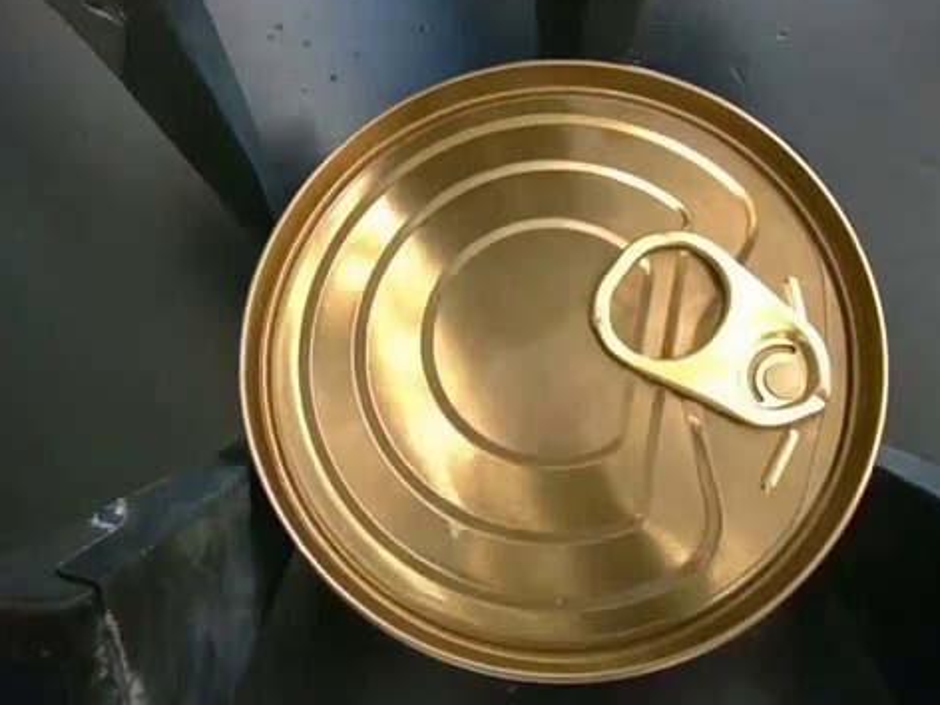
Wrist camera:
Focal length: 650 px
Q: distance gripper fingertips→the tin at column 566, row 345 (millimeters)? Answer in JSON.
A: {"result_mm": 31}
